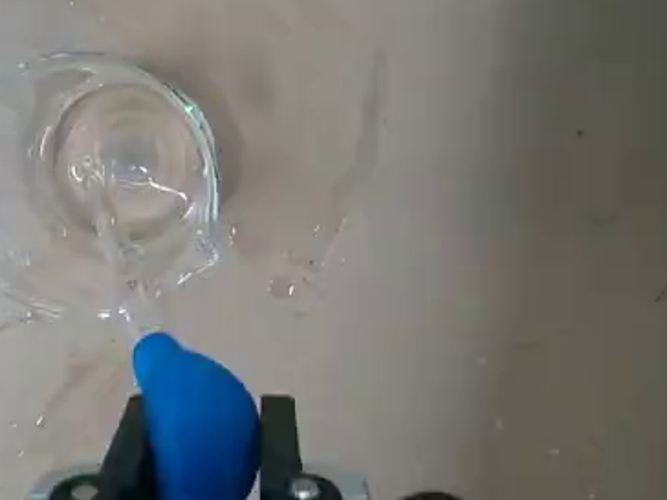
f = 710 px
Has pixel [65, 6] got more than 0.1 m of space between it and the camera? yes
pixel [272, 447] or pixel [534, 288] nearer to camera pixel [272, 447]
What distance is pixel [400, 453] from the camera at? 0.403 m
How far is pixel [264, 61] from where the picture was taken? 0.349 m
What's the distance from my viewpoint to pixel [281, 328]? 0.378 m
What depth does the camera see pixel [77, 259] at? 0.354 m
Determine the distance from pixel [272, 447] to pixel [281, 328]. 0.252 m
